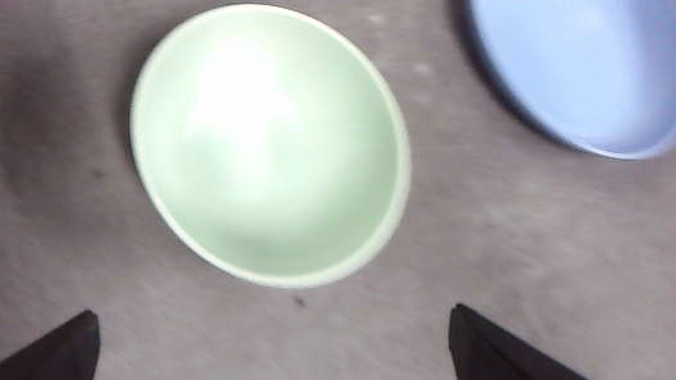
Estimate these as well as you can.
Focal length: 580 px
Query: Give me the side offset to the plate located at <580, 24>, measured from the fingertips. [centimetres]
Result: 22.8 centimetres right
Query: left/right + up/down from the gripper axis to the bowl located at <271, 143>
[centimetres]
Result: 0.4 centimetres left / 2.1 centimetres down
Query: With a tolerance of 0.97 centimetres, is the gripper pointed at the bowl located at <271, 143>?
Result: no
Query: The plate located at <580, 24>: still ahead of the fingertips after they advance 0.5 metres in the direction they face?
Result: no
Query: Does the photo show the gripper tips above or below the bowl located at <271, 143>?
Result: below
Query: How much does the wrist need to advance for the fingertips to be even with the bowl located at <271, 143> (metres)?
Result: 0.208 metres
